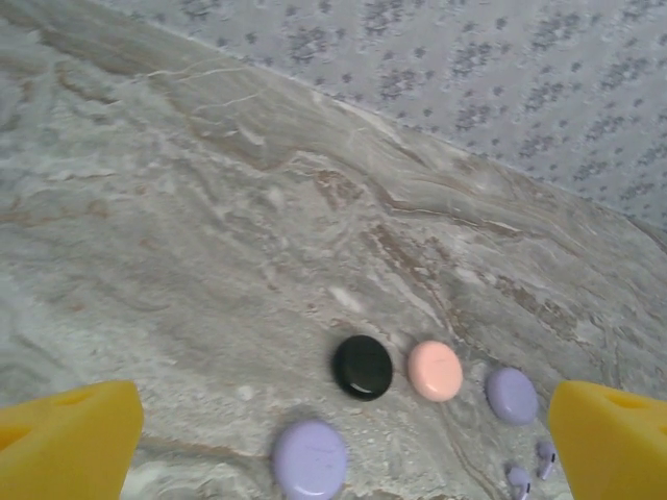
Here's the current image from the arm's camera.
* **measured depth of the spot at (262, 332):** 30.1 cm
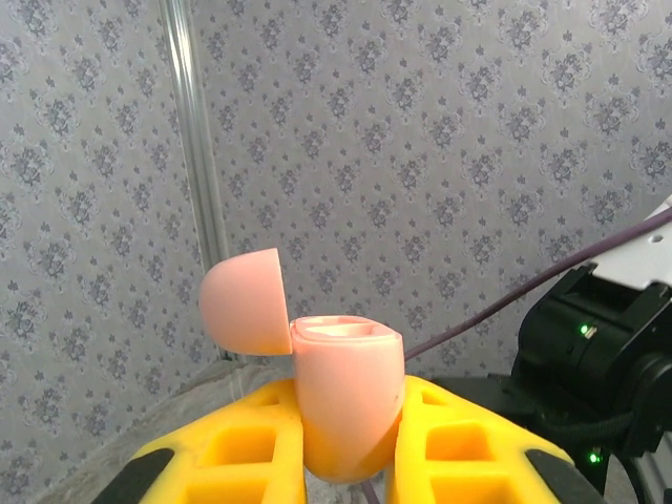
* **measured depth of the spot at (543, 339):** 21.8 cm
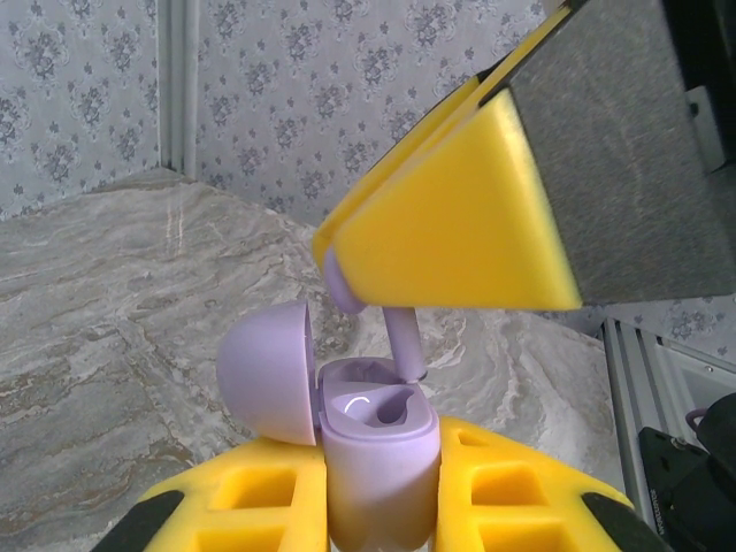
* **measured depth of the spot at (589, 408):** 48.1 cm
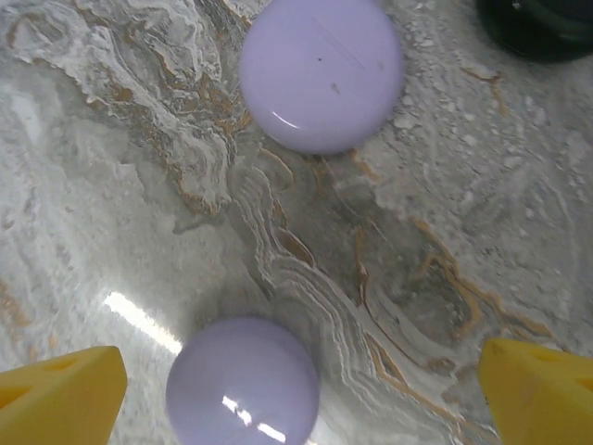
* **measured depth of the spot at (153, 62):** 12.5 cm
